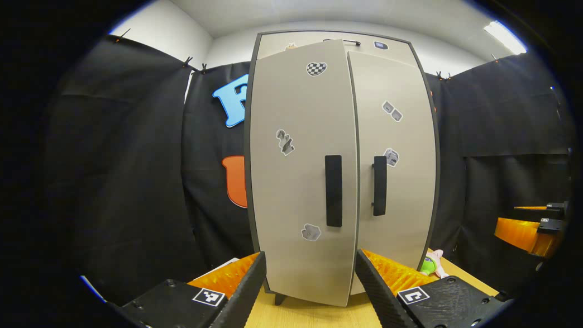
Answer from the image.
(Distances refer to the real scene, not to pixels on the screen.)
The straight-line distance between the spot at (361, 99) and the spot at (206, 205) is 995 mm.
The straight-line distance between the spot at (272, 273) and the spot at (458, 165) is 1251 mm.
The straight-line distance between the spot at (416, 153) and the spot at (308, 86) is 286 mm.
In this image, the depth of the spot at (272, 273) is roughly 397 mm.
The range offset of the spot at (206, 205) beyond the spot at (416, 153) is 623 mm.
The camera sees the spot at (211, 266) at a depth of 949 mm.
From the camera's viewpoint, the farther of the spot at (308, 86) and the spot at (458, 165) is the spot at (458, 165).
